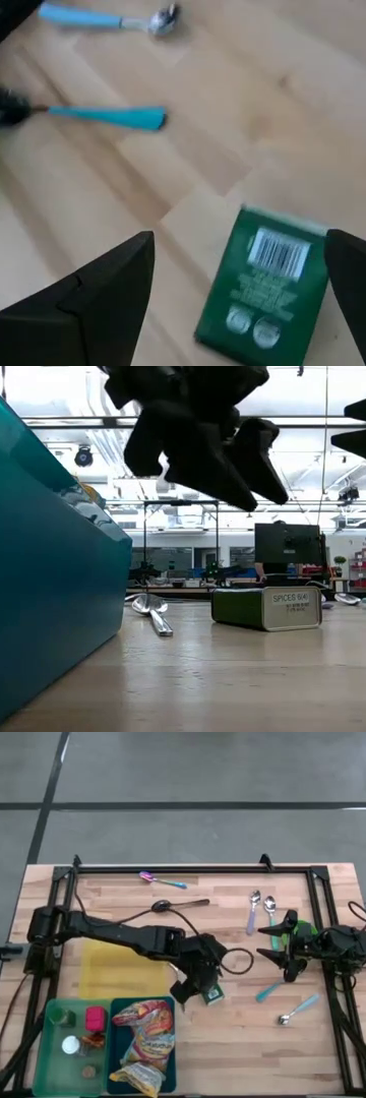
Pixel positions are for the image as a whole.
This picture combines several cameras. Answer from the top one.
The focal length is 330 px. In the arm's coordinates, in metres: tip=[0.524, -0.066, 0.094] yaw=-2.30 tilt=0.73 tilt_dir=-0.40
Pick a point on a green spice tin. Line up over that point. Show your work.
Green spice tin: pixel (263, 293)
Going straight down, the gripper lands at: (268, 265)
Error right in the image ≈ -0.004 m
Error up in the image ≈ -0.014 m
Image right, in the arm's axes = (cos(yaw), sin(yaw)) = (cos(-2.30), sin(-2.30)) = (-0.666, -0.746)
Image up, in the arm's axes = (-sin(yaw), cos(yaw)) = (0.746, -0.666)
Move = error right × image right + error up × image up = -0.004 × (-0.666, -0.746) + (-0.014) × (0.746, -0.666) = (-0.008, 0.012) m
Goal = tip + move = (0.524, -0.066) + (-0.008, 0.012) = (0.516, -0.054) m
Length of the move = √((-0.008)² + 0.012²) = 0.014 m
Already lined up (within 0.02 m)? 0.014 < 0.02, so yes
